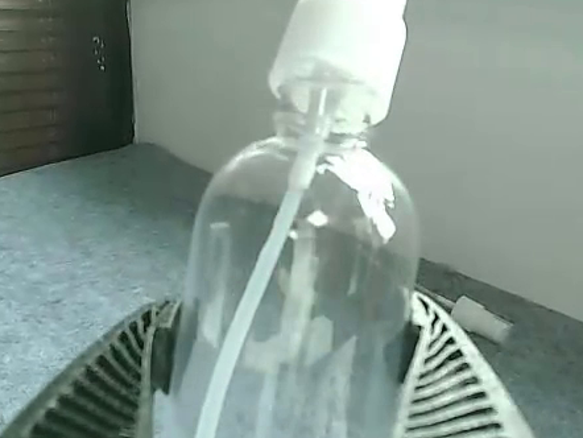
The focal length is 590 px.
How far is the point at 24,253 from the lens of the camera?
514 millimetres

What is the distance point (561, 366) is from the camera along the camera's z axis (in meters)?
0.420

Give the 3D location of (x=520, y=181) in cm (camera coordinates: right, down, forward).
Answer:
(17.8, -3.0, 47.1)

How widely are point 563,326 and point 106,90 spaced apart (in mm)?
579

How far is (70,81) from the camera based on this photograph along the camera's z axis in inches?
28.12

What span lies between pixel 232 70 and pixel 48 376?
0.376m

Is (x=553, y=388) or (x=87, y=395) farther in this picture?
(x=553, y=388)

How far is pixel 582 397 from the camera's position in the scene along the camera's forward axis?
15.47 inches

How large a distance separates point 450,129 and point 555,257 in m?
0.129

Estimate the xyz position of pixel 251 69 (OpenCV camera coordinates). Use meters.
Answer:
(-0.042, -0.157, 0.617)

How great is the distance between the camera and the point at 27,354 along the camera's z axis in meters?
0.397

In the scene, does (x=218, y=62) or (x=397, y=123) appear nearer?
(x=397, y=123)

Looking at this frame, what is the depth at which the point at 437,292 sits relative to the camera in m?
0.494

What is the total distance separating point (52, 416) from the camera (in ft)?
0.272

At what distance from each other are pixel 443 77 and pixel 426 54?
0.024 m

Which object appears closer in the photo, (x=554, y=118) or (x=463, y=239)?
(x=554, y=118)

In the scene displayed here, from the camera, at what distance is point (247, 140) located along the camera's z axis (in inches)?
25.62
